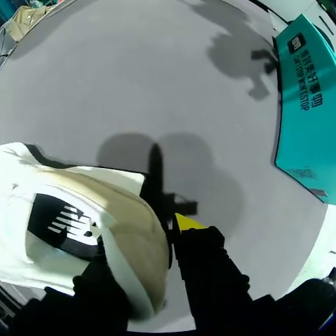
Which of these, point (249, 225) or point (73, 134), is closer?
point (73, 134)

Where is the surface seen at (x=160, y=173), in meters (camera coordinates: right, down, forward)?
(-0.008, 0.006, 0.160)

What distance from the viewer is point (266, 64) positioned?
0.613 feet

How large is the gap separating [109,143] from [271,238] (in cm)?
28.5

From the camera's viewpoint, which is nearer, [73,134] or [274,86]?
[73,134]

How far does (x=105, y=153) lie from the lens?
151mm

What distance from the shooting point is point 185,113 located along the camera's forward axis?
0.534 ft

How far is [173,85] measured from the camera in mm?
161

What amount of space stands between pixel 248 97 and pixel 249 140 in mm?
67

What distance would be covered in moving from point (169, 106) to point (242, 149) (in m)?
0.107

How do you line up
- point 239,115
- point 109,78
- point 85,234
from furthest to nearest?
point 239,115, point 109,78, point 85,234

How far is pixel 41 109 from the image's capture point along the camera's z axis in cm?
13.7

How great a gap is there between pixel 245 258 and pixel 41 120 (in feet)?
1.178

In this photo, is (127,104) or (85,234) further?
(127,104)

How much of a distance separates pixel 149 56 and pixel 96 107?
99mm

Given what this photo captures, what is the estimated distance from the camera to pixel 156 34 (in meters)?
0.157

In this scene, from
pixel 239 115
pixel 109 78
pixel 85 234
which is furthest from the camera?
pixel 239 115

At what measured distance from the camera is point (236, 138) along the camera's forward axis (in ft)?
0.565

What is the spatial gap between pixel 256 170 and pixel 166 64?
0.186 metres

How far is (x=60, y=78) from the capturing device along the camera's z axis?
0.458 feet

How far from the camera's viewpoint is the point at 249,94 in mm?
176

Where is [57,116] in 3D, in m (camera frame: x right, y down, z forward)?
(-0.140, -0.064, 0.141)

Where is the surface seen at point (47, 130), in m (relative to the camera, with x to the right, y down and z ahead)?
(-0.154, -0.046, 0.140)
